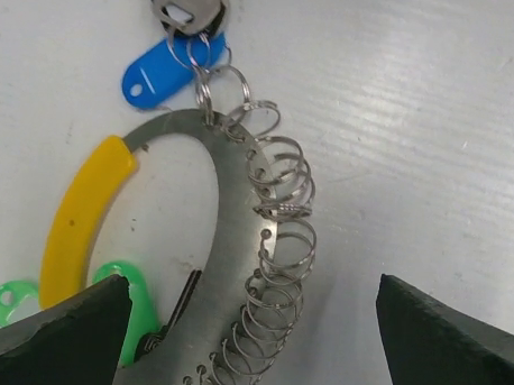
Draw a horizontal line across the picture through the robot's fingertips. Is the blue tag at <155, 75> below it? No
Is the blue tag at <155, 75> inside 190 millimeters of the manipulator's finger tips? Yes
